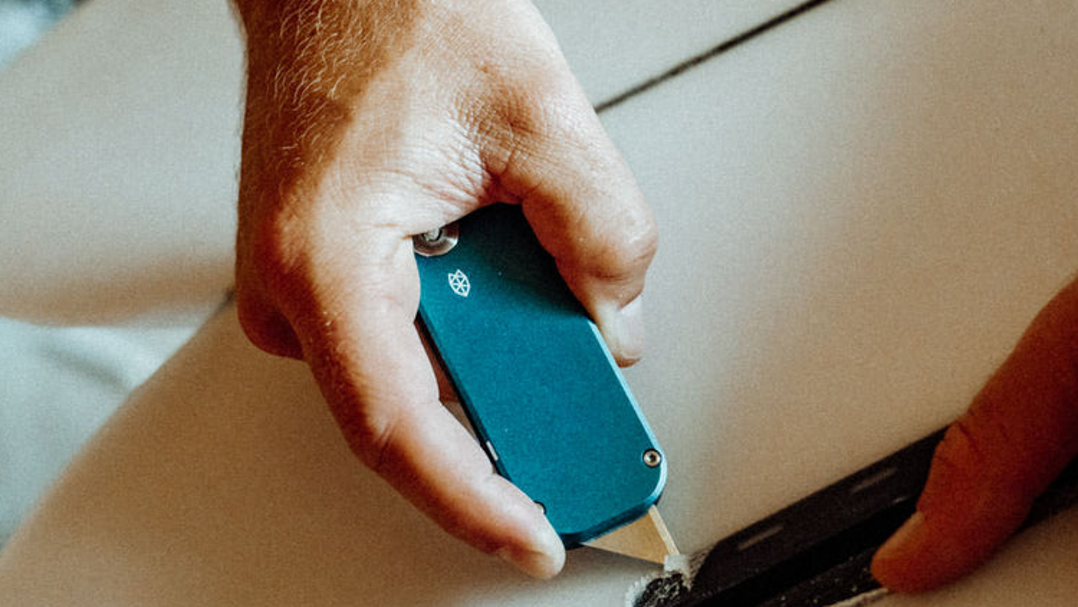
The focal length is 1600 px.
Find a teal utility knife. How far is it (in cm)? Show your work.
Pixel: (539, 383)
Edge pixels: (449, 227), (660, 563)
Size in pixels = sqrt((660 - 449)^2 + (563 - 227)^2) = 397 px
Real size ≈ 9.4 cm
Distance = focal length * real size / size in pixels = 1600 * 9.4 / 397 = 37.9 cm
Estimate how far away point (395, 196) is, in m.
0.388
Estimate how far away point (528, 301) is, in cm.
38.9
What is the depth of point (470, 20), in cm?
40.8
